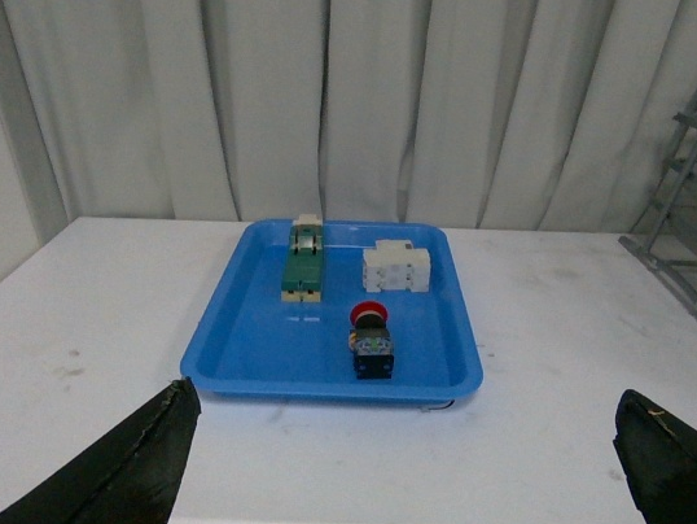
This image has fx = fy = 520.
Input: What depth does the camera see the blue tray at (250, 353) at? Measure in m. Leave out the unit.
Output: 0.511
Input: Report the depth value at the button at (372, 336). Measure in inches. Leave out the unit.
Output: 18.9
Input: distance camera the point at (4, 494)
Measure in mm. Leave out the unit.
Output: 371
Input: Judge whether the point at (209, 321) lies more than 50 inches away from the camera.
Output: No
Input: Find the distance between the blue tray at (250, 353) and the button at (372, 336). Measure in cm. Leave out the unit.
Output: 12.5
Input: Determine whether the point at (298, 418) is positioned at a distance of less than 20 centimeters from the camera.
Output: No
